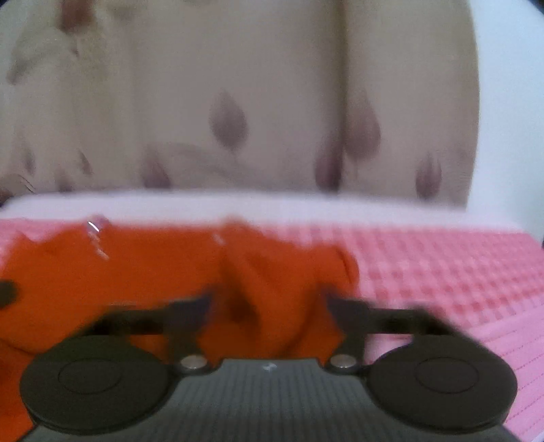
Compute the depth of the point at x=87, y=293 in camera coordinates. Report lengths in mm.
200 millimetres
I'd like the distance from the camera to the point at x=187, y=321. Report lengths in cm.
7.7 centimetres
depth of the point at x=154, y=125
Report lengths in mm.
346 millimetres
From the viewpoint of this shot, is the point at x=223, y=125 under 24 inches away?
yep
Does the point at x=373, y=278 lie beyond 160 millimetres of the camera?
yep
